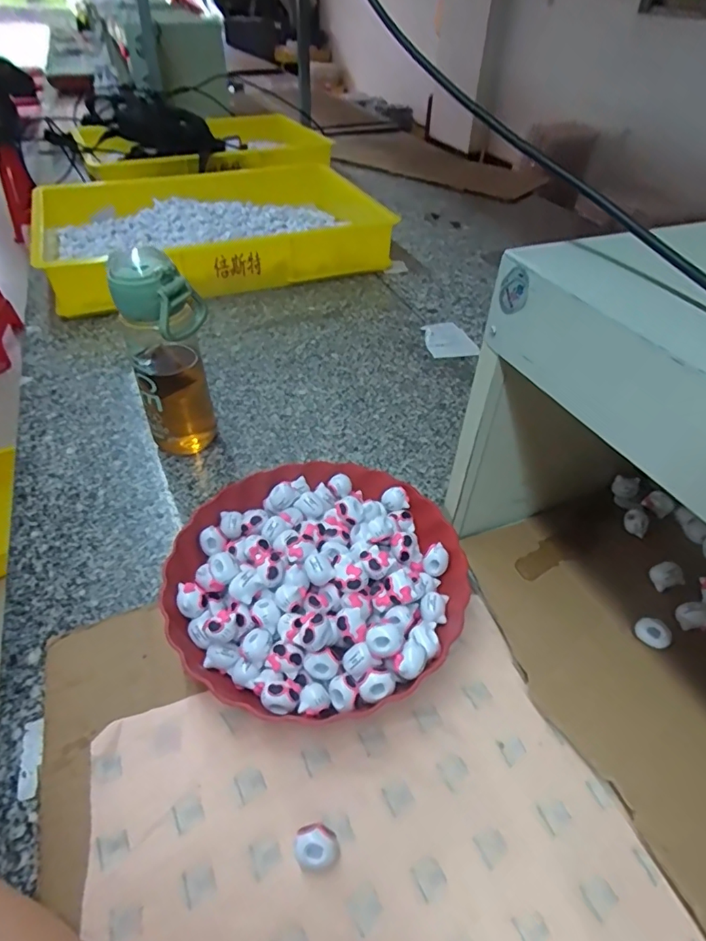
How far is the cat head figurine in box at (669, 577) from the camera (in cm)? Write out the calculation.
Opposite edges: (651, 581), (682, 570)
True size ≈ 3.0 cm
Size in the image = √((682 − 651)² + (581 − 570)²) = 33 px
Focal length ≈ 520 px
Distance = focal length × true size / size in the image = 520 × 3.0 / 33 = 47.3 cm
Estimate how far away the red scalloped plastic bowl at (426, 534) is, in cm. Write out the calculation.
Opposite edges: (160, 590), (471, 590)
True size ≈ 26.6 cm
Size in the image = 471 − 160 = 311 px
Distance = focal length × true size / size in the image = 520 × 26.6 / 311 = 44.5 cm
